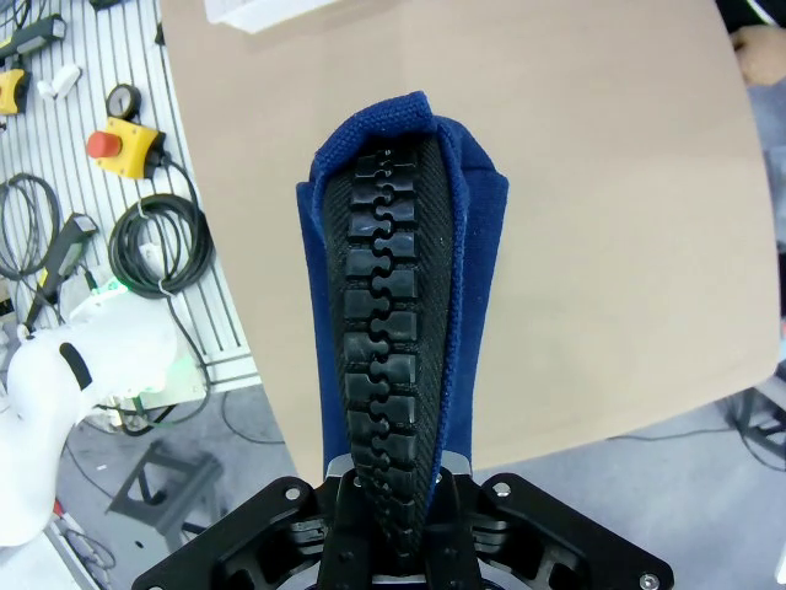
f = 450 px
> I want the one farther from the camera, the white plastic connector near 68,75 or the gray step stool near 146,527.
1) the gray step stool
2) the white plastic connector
1
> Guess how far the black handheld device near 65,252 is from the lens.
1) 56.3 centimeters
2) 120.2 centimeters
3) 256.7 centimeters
1
